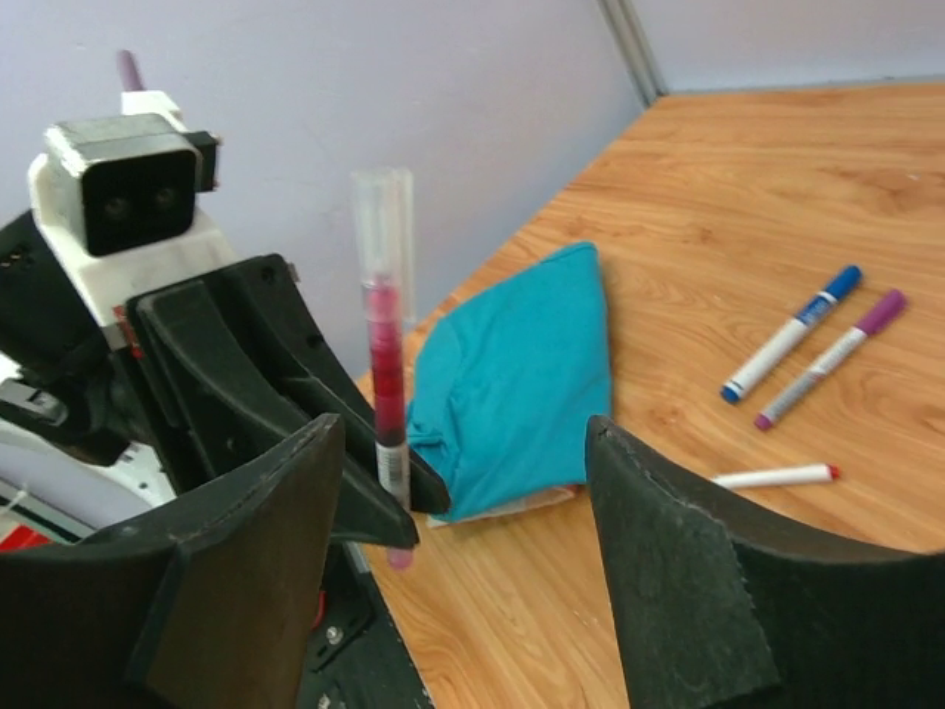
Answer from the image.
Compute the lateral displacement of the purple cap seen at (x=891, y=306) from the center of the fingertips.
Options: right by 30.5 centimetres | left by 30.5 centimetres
right by 30.5 centimetres
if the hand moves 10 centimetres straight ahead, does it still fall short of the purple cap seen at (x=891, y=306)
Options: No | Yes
Yes
